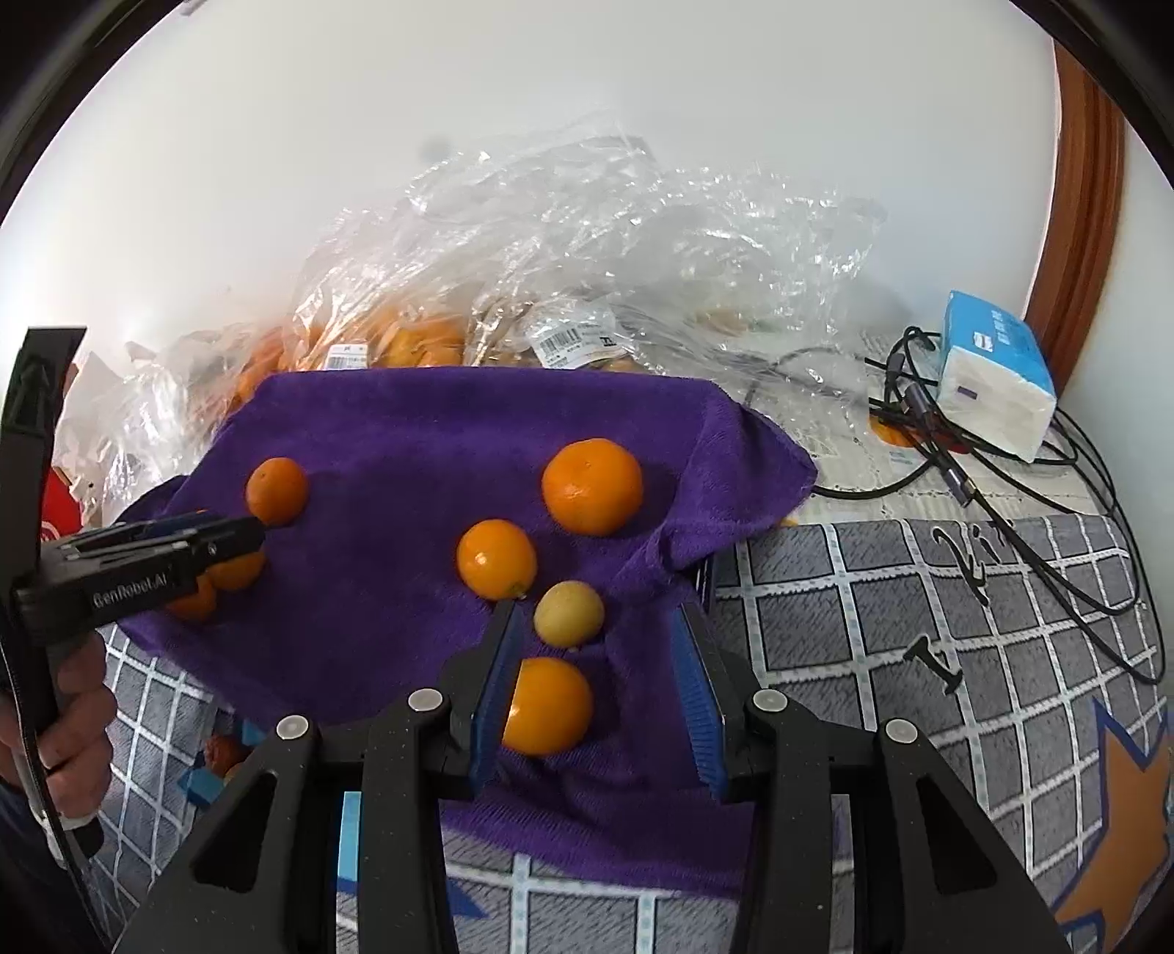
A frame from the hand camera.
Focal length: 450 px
Next: the dull yellow round fruit located at [569, 617] or the towel, which is closer to the camera? Answer: Looks like the dull yellow round fruit.
2.2 centimetres of clearance, enough for the orange located at [593, 485]? Answer: No.
Can you tell how far the orange located at [593, 485] is from the camera? Use cm. Answer: 17.8 centimetres, roughly.
How wide must the gripper open to fit around the dull yellow round fruit located at [569, 617]? Use cm. Answer: My estimate is 2.3 centimetres.
Please determine how far apart the dull yellow round fruit located at [569, 617] and the towel located at [356, 610] are. Use cm. Answer: ~10.2 centimetres
